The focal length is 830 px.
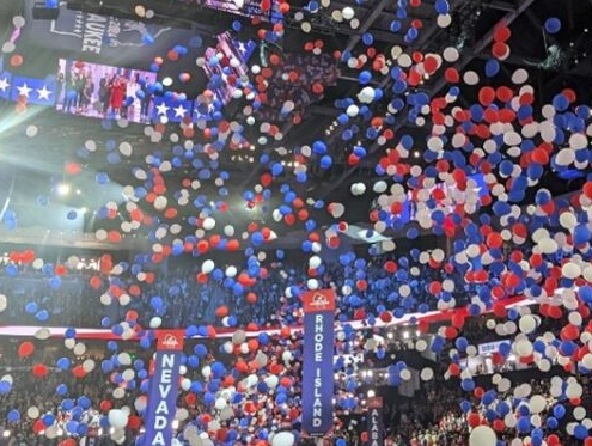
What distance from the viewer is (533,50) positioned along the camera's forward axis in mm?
13208

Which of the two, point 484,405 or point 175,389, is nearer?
point 175,389

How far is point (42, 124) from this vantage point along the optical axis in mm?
13693

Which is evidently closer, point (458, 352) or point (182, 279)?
point (458, 352)

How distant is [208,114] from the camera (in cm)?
1281

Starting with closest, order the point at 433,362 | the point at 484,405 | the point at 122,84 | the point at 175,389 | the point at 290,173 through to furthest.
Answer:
the point at 175,389, the point at 122,84, the point at 484,405, the point at 290,173, the point at 433,362

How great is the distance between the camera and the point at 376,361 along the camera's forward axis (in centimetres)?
2344

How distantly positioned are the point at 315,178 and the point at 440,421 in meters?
6.77

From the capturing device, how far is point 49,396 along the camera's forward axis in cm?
2236

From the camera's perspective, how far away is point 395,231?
69.8ft

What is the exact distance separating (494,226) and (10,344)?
13879 millimetres

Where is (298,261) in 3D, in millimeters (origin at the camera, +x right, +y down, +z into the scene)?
(117, 1157, 25845)

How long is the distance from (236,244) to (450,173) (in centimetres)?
421

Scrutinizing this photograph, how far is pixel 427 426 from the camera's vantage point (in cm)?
2043

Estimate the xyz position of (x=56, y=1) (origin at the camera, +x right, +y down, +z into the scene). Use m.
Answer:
(-2.74, -2.57, 9.89)

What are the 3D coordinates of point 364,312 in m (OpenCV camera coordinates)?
(1.72, 2.22, 20.77)

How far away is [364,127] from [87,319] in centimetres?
1155

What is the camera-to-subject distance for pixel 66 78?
493 inches

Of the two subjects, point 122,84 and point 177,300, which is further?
point 177,300

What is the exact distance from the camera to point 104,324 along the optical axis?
20966 mm

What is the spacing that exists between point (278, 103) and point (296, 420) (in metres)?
9.43

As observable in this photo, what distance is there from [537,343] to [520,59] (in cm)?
448

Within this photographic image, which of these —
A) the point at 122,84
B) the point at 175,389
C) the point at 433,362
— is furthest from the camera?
the point at 433,362
